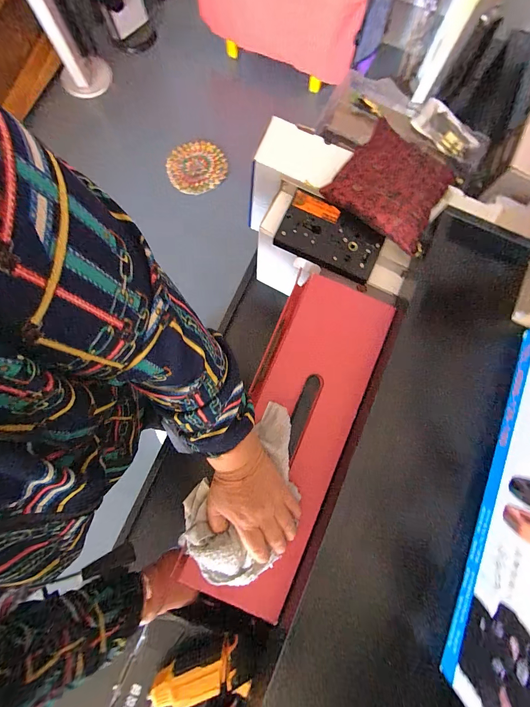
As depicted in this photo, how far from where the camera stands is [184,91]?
1.66 m

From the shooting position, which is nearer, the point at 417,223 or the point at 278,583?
the point at 278,583

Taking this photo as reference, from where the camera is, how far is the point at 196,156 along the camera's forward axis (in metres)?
1.45

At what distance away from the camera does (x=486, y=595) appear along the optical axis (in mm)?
349

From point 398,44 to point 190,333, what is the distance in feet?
7.17

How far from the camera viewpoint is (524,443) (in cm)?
37.8

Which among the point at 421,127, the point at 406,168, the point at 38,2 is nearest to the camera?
the point at 406,168

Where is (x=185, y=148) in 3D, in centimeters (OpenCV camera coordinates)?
(-37.8, -99.2, 145.1)

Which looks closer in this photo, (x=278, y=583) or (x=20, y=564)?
(x=20, y=564)

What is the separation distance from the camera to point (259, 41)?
151.3 centimetres

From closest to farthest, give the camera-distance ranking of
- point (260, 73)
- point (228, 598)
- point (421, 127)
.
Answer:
point (228, 598) → point (421, 127) → point (260, 73)

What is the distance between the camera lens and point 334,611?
19.12 inches

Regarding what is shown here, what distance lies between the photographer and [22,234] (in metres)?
0.13

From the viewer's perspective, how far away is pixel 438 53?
1.38 meters

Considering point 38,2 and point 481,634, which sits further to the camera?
point 38,2

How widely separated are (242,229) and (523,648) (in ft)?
4.68

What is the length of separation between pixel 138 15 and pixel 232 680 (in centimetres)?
252.1

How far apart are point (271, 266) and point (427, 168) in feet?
1.18

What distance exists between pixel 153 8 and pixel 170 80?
0.36 meters

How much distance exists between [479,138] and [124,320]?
878 millimetres

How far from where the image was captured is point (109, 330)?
0.18 meters

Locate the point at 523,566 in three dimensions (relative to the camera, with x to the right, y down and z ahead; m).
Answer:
(0.286, 0.234, 0.323)

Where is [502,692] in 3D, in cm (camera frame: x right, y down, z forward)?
(23.8, 33.8, 29.3)
